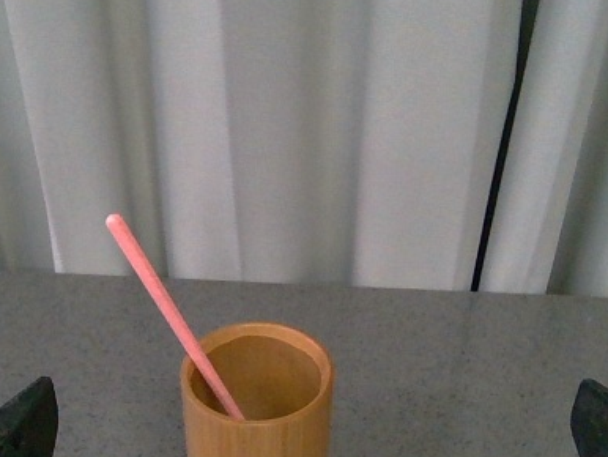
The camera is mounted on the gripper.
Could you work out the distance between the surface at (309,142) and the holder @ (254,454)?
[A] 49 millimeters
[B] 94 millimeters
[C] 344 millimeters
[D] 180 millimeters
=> [C]
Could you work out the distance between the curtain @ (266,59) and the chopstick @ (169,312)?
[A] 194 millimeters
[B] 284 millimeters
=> [B]
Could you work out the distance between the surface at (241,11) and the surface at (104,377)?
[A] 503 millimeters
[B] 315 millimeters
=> [B]
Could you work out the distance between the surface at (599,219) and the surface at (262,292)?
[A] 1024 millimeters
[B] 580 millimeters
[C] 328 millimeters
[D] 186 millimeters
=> [C]
